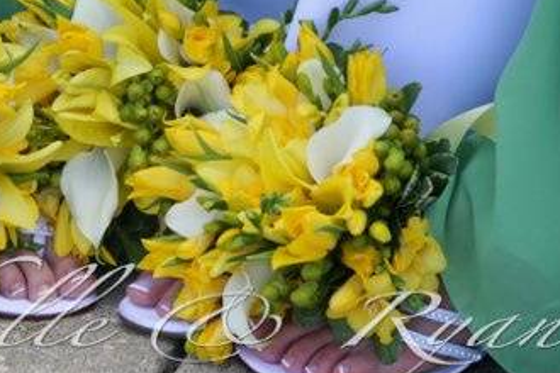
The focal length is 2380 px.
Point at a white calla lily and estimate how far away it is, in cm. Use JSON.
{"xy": [90, 192], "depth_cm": 193.4}
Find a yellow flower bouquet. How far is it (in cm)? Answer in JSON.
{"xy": [297, 195], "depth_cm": 179.9}
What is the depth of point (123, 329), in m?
1.931
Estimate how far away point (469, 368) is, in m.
1.882
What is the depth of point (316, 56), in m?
1.879
